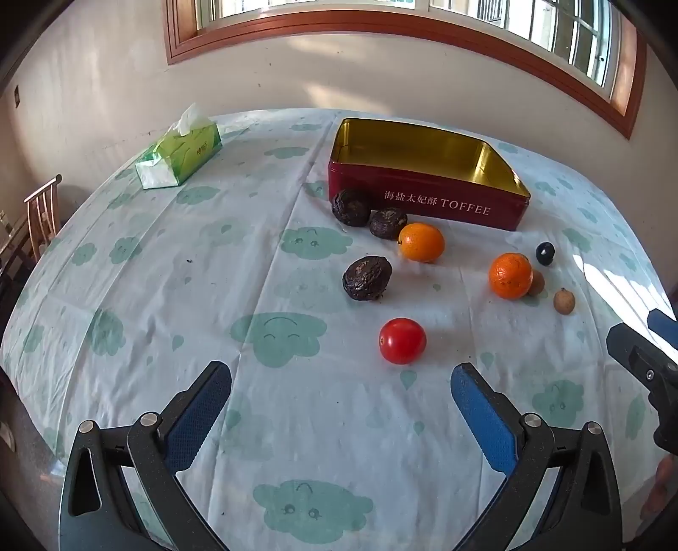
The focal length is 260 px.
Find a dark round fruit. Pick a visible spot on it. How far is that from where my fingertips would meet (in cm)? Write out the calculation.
Where the fingertips would meet: at (339, 354), depth ≈ 13.1 cm
Dark round fruit: at (365, 278), depth ≈ 18.1 cm
Ahead = object depth - fingertip depth = 18.1 - 13.1 = 5.0 cm
Right of the fingertips ≈ 1.8 cm
Down from the fingertips ≈ -4.1 cm
Straight-line distance = sqrt(ahead^2 + right^2 + down^2) = sqrt(5.0^2 + 1.8^2 + (-4.1)^2) = 6.7 cm
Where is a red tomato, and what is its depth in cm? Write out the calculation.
Pixel: (401, 337)
Opposite edges: (402, 318), (402, 364)
Size in the image = 364 - 318 = 46 px
Physical size ≈ 3.0 cm
Distance = focal length * physical size / size in the image = 260 * 3.0 / 46 = 17.0 cm
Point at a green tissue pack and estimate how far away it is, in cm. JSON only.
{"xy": [191, 140], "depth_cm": 31.1}
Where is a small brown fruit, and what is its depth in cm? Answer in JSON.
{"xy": [563, 299], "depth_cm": 18.3}
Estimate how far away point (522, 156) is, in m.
0.439
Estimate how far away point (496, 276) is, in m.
0.190
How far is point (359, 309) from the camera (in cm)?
19.6
